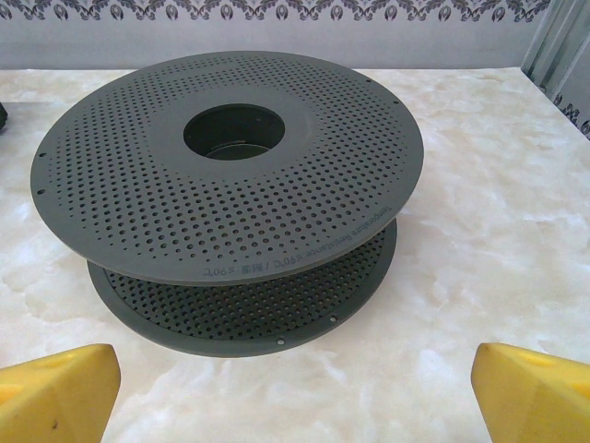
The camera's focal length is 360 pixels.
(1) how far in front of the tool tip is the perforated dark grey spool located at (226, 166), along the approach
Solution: 9.9cm more.
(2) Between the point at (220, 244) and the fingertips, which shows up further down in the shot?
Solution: In the shot, the fingertips appear further down.
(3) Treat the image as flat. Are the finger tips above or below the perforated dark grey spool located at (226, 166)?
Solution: In the image, the finger tips are below the perforated dark grey spool located at (226, 166).
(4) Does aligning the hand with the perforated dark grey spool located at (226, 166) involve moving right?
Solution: no
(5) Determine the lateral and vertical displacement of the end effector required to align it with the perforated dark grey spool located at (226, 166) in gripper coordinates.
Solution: It's 3.3cm left and 2.2cm up.
